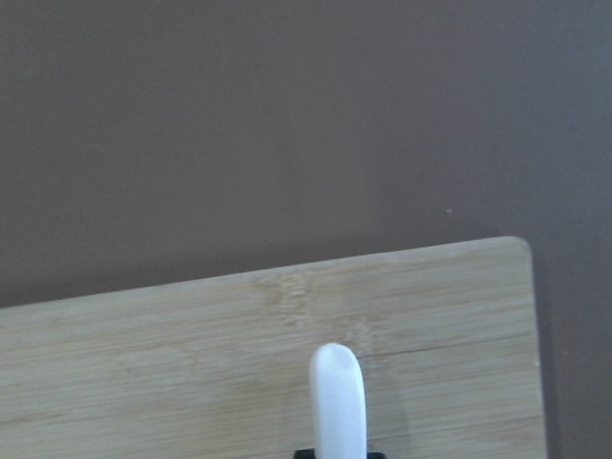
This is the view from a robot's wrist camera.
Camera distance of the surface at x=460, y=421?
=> 167 mm
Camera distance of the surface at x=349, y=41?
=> 174 mm
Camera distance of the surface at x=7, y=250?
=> 180 mm
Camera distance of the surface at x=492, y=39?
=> 174 mm
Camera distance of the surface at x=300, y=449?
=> 168 mm
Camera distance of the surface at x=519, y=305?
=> 166 mm
